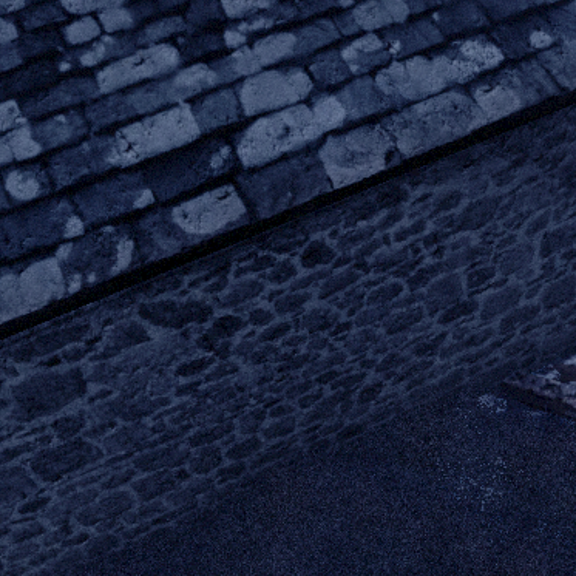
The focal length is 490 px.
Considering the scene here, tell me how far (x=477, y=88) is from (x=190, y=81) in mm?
1912

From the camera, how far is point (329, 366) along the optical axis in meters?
4.15

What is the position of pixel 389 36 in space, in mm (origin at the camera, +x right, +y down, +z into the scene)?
(678, -1735, 3577)

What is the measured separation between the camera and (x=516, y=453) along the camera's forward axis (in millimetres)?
4433

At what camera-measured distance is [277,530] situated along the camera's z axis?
387 cm

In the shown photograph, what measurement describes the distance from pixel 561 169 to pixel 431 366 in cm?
188

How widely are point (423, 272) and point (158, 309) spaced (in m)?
2.11

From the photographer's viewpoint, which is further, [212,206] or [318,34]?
[318,34]

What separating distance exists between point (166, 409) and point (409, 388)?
7.36ft

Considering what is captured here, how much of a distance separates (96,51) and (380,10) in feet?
6.60

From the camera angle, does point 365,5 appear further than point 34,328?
Yes

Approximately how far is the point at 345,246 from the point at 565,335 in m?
2.81

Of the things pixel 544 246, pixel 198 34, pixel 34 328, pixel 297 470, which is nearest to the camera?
pixel 34 328

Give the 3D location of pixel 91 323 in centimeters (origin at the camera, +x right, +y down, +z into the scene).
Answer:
(-132, 24, 315)

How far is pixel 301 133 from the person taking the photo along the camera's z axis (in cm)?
328

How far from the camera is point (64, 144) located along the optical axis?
309cm

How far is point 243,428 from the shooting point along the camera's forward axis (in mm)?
4092

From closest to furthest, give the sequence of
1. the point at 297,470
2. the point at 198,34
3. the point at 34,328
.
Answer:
the point at 34,328 → the point at 198,34 → the point at 297,470

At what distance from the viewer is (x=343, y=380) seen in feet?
14.1

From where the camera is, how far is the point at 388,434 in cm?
462

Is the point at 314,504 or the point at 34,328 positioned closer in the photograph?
the point at 34,328

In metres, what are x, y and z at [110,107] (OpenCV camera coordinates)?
(-1.20, -1.20, 3.20)

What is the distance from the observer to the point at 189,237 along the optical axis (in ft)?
9.74
